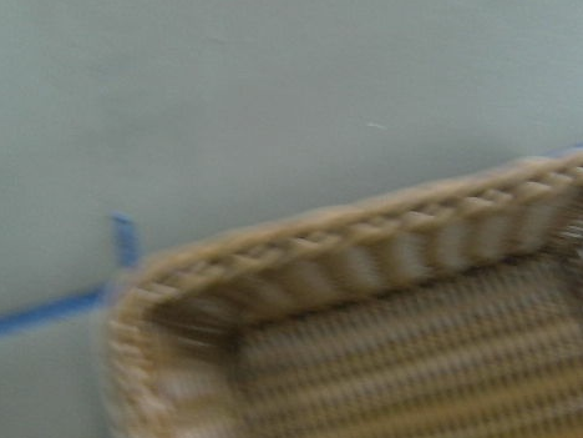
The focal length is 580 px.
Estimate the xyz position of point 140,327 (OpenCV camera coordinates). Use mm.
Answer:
(-61, 44, 233)

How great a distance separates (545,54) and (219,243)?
0.20 meters

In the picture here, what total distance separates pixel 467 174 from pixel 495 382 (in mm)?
104

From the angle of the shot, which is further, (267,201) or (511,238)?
(267,201)

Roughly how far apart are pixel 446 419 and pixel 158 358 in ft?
0.46

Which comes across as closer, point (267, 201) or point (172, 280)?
point (172, 280)

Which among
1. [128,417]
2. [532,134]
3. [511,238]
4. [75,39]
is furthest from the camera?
[75,39]

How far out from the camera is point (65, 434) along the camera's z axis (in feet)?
0.94

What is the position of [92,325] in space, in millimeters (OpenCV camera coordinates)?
(-102, 55, 298)

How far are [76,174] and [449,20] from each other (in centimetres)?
21.3

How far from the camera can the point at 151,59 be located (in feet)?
1.04

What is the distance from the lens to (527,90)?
30.2cm

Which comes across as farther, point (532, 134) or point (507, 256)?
point (532, 134)

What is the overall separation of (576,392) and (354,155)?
0.515ft

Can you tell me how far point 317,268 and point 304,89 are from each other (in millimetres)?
113

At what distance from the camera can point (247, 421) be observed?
278mm

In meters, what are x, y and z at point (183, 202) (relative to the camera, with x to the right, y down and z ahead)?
(-0.057, -0.008, 0.306)

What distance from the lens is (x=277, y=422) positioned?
27.7cm

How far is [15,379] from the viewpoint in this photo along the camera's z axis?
0.970 ft

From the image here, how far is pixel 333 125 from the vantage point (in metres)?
0.31

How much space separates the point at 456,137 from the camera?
30.0 cm

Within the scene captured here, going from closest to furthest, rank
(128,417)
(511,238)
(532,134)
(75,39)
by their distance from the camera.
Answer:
(128,417) → (511,238) → (532,134) → (75,39)

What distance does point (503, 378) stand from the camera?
10.70 inches
